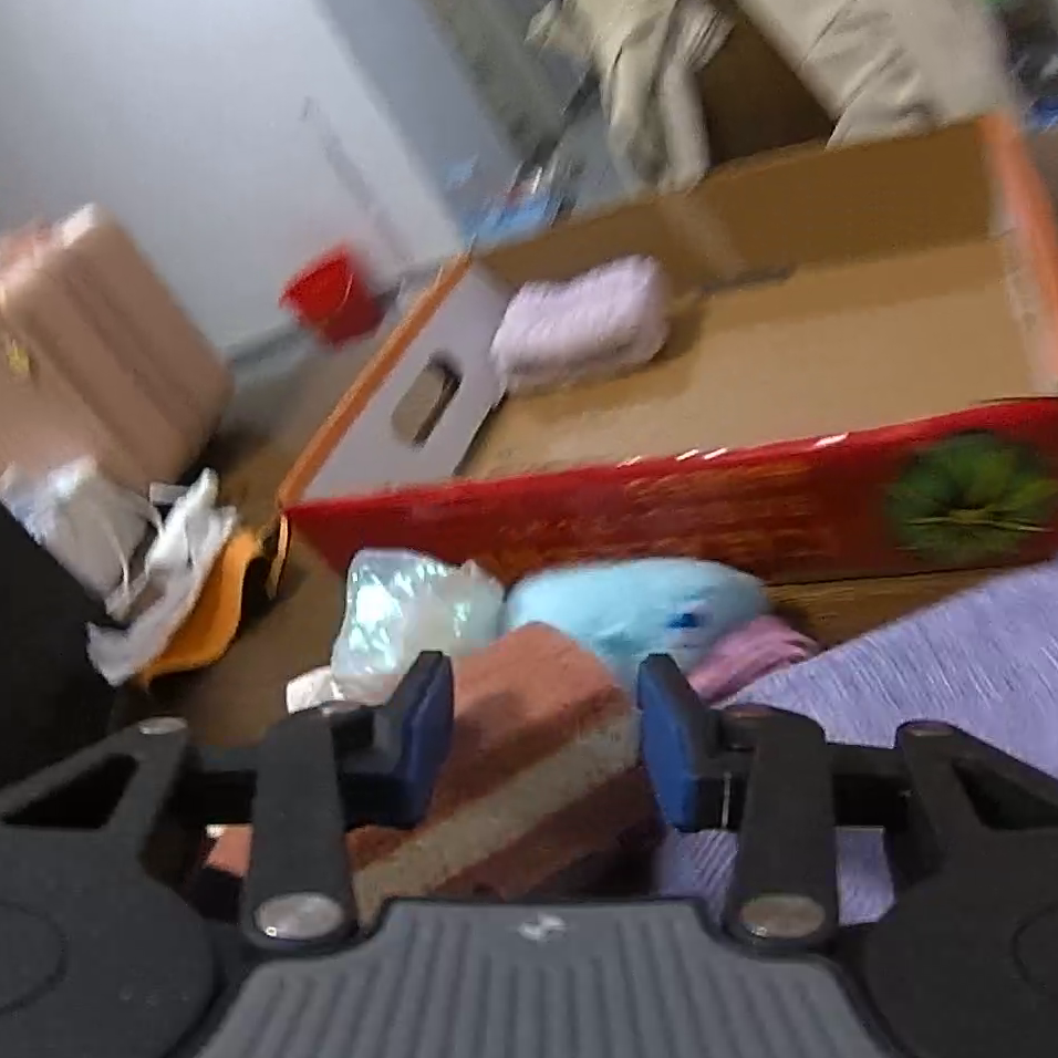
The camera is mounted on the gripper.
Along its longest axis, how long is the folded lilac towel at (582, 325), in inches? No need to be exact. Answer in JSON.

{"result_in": 4}

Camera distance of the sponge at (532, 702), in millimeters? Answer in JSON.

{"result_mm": 152}

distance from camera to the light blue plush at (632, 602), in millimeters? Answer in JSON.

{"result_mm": 237}

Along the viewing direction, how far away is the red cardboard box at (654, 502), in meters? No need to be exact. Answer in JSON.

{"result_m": 0.27}

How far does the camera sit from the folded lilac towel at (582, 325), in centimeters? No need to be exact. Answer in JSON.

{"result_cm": 43}

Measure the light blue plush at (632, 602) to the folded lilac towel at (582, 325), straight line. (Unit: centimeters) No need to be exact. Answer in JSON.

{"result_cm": 22}

